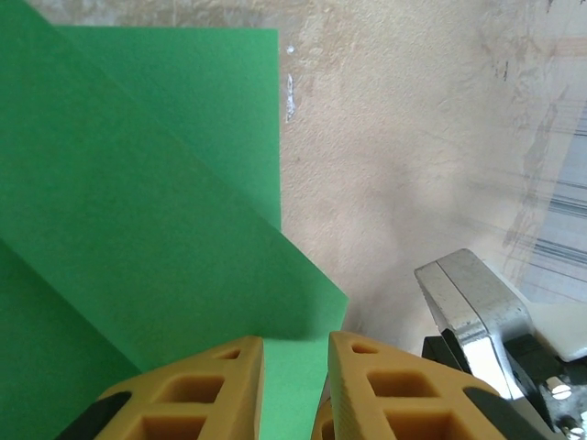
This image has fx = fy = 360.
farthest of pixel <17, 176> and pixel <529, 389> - pixel <529, 389>
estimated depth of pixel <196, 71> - 7.8 cm
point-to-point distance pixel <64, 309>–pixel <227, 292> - 3.7 cm
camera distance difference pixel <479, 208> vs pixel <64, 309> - 18.2 cm
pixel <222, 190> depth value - 8.5 cm
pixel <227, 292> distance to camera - 9.4 cm
